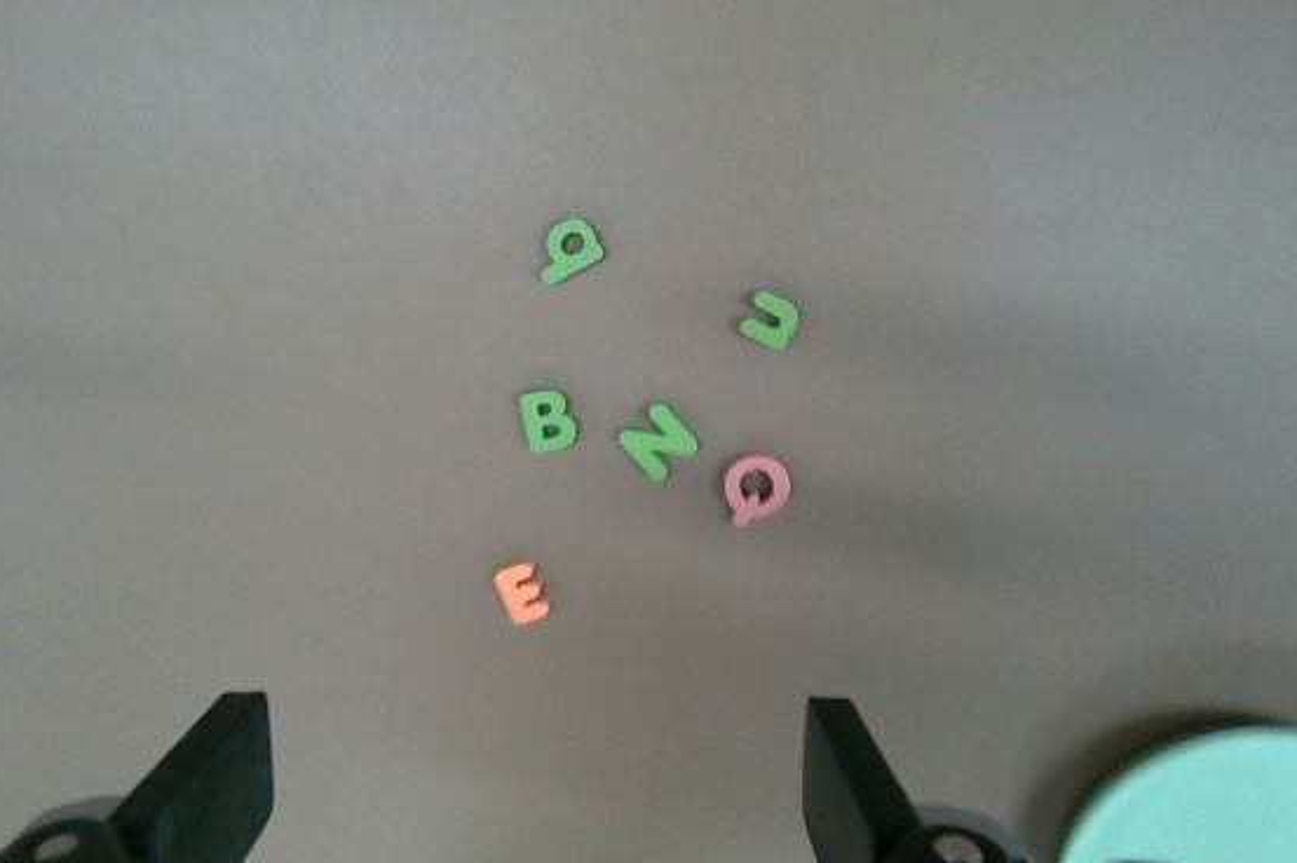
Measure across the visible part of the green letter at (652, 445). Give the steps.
Real size ≈ 3.0 cm
Opposite edges: (636, 460), (681, 422)
Size in pixels = √((681 - 636)² + (460 - 422)²) = 59 px
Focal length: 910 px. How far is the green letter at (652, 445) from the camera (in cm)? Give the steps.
Depth = focal length · real size / size in pixels = 910 · 3.0 / 59 = 46.3 cm
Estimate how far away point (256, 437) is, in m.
0.480
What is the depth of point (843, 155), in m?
0.435
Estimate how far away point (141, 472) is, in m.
0.487
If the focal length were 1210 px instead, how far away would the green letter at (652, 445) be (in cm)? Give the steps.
Depth = focal length · real size / size in pixels = 1210 · 3.0 / 59 = 61.5 cm
